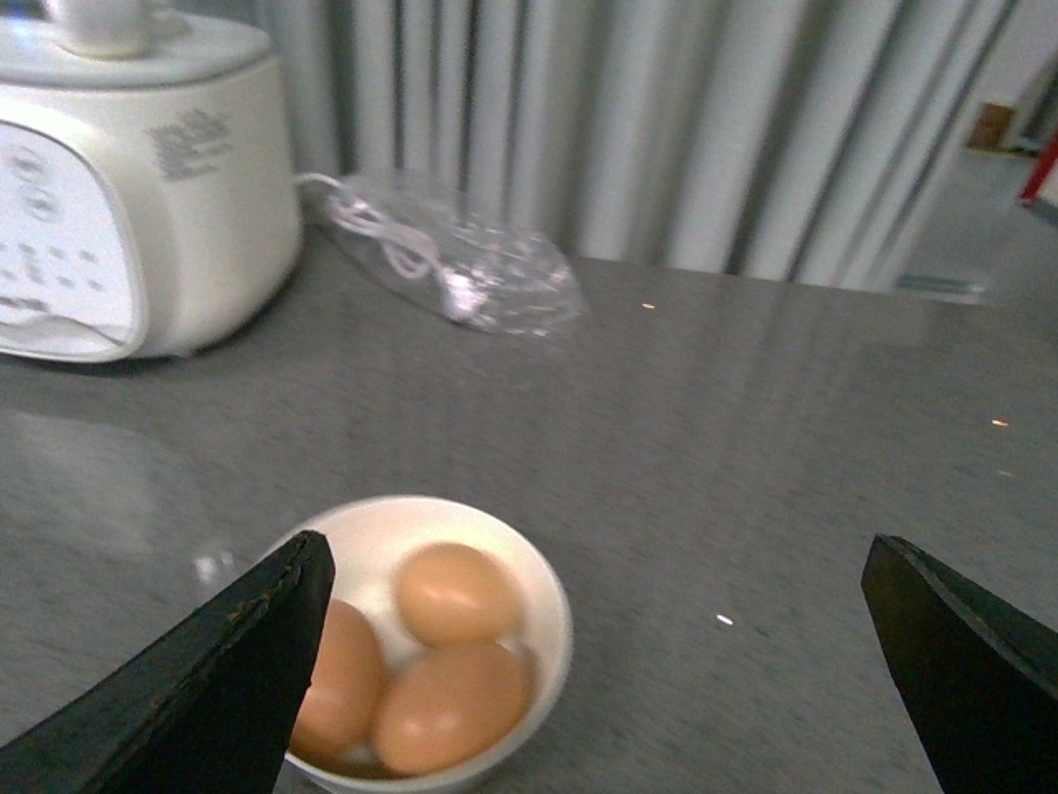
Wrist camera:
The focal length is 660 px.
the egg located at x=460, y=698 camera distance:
0.218 meters
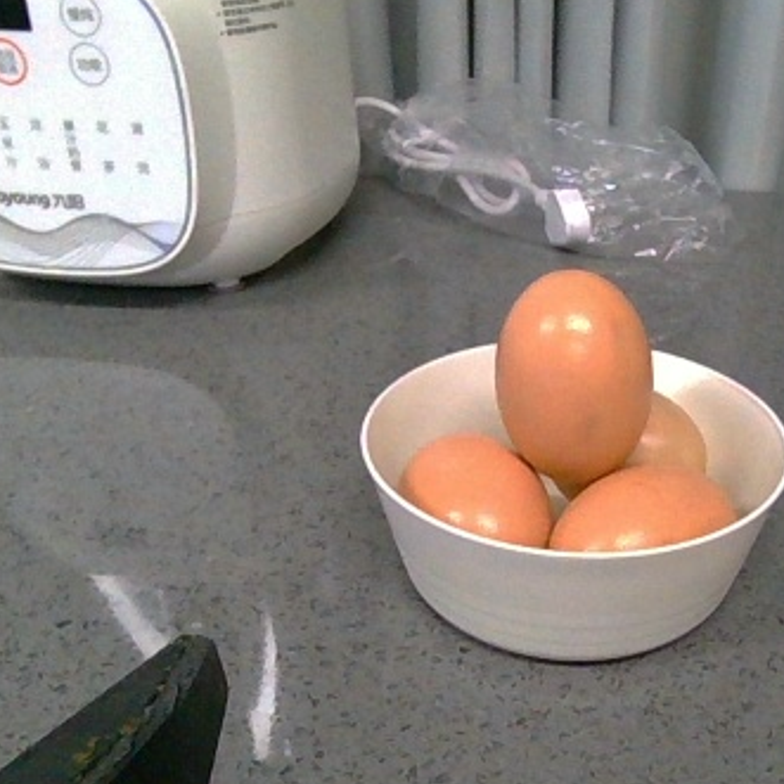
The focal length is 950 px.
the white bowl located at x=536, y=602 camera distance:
0.231 meters
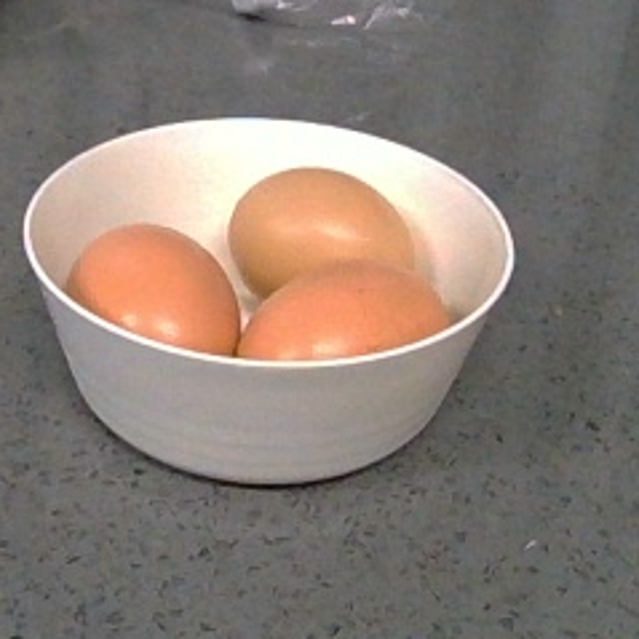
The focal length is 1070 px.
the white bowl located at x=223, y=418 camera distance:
0.229 meters
